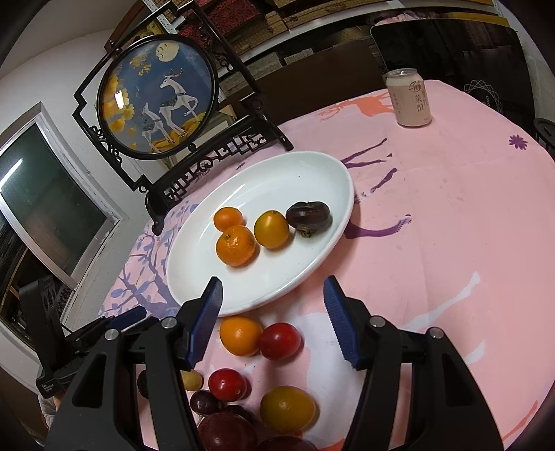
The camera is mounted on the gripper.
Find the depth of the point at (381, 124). ~311mm
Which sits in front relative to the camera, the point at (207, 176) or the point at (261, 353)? the point at (261, 353)
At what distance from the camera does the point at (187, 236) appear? ~313mm
